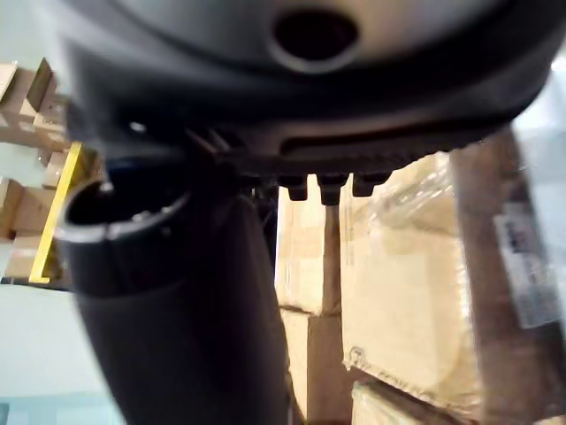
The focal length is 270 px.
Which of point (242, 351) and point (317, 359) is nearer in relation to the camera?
point (242, 351)

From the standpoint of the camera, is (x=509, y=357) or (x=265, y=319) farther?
(x=509, y=357)

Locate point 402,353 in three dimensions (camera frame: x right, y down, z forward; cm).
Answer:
(6.7, 8.1, 15.9)

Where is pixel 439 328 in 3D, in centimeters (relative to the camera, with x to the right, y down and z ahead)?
(7.8, 5.7, 13.8)

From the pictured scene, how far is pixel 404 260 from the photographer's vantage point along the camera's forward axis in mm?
168

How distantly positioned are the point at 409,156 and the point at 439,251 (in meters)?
0.100

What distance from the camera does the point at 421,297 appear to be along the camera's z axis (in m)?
0.152

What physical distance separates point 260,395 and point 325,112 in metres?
0.064

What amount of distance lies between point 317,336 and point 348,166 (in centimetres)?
25.2

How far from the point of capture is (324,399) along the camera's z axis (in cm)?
27.2

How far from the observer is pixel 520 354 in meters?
0.118

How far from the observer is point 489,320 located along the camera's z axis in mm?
121

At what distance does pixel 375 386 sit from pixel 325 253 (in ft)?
0.401

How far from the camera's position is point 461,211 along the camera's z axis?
5.23 inches

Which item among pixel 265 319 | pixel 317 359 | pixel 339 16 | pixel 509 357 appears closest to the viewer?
pixel 339 16

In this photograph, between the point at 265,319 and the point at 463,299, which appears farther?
the point at 463,299

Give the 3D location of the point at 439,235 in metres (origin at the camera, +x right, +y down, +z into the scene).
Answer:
(0.081, 0.010, 0.145)

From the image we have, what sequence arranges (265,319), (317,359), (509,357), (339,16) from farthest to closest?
(317,359) → (509,357) → (265,319) → (339,16)

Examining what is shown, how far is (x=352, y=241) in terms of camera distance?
222mm

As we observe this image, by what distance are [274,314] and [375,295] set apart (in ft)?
0.456

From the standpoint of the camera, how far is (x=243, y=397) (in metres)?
0.060

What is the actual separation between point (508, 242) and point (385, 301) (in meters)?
0.078

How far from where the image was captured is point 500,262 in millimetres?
128
